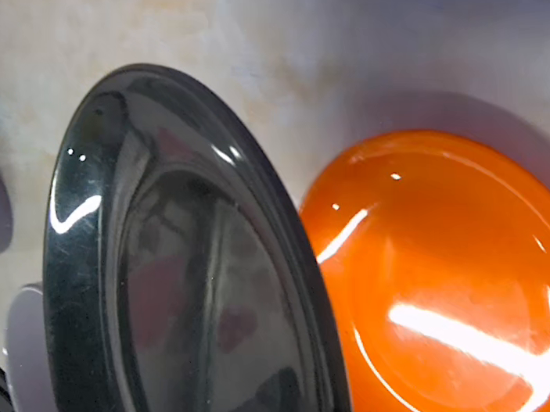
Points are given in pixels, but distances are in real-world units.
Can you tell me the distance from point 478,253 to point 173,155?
131mm

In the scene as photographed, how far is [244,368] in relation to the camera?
152 millimetres

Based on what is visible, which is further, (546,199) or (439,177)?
(439,177)

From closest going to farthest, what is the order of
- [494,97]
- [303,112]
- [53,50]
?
1. [494,97]
2. [303,112]
3. [53,50]

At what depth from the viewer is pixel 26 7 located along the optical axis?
441 millimetres

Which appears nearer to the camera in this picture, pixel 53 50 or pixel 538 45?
pixel 538 45

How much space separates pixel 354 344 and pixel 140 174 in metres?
0.145

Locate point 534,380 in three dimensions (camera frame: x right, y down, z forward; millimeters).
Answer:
(105, 65, 207)

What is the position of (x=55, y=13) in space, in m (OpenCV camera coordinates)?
(-0.162, -0.138, 0.412)

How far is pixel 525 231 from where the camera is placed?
19.0cm

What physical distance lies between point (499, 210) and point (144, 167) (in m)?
0.130

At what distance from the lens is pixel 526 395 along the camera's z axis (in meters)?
0.209

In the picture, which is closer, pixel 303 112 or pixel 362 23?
pixel 362 23

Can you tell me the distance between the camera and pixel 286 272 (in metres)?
0.109

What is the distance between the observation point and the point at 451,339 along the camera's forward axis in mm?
231

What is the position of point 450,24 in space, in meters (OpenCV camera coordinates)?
(0.073, -0.070, 0.204)

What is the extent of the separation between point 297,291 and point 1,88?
476 mm

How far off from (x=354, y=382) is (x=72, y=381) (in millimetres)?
128

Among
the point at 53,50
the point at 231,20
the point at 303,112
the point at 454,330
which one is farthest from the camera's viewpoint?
the point at 53,50

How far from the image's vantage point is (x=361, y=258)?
0.252m

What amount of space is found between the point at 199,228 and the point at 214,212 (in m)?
0.011

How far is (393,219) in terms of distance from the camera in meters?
0.236

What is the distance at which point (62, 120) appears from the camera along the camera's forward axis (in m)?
0.431
